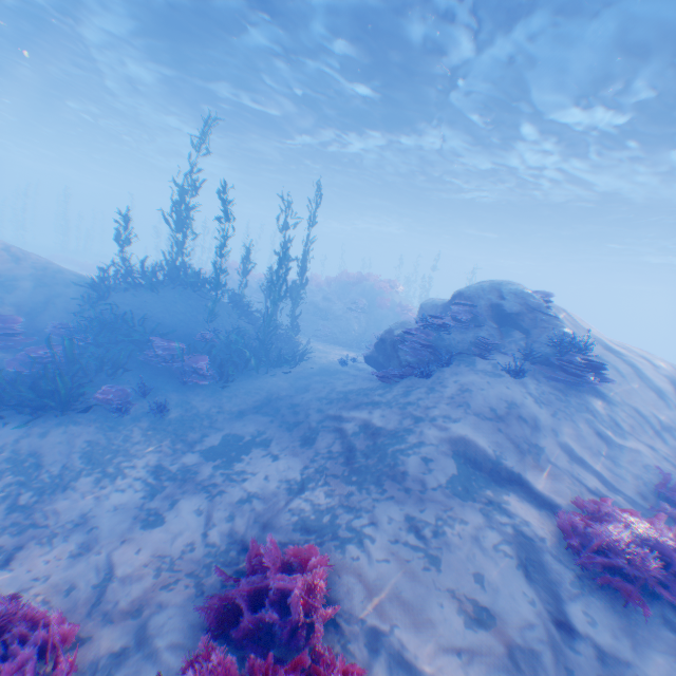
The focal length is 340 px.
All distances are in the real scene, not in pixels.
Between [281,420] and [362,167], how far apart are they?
2420cm

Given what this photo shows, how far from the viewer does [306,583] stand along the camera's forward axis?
4289 millimetres

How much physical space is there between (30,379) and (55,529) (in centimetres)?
517

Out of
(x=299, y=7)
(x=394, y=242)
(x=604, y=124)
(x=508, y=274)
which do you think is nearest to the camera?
(x=299, y=7)

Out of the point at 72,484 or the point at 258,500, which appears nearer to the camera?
the point at 258,500

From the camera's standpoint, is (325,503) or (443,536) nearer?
(443,536)

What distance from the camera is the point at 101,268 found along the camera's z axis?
522 inches

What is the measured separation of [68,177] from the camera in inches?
2808

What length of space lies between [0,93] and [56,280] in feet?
93.7

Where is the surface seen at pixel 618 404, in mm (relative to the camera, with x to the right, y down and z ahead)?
(6981, 1643, 8414)

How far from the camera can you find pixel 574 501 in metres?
5.93

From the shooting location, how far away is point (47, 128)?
35031 mm

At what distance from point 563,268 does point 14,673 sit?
67828 mm

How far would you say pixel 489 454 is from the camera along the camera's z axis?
6.66 m

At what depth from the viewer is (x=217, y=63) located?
16.5 metres

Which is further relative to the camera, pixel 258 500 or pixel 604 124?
pixel 604 124

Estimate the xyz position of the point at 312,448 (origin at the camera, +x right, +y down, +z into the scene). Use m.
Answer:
(-0.59, 2.53, 7.75)

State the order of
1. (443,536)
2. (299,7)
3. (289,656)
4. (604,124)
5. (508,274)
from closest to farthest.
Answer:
(289,656) < (443,536) < (299,7) < (604,124) < (508,274)

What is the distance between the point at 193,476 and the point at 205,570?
246cm

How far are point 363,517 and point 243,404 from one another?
5.49 metres

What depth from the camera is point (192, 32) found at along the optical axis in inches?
570

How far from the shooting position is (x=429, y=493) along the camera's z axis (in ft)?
19.4

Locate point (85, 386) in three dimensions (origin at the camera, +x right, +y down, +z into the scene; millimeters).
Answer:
(-6525, 1240, 8719)
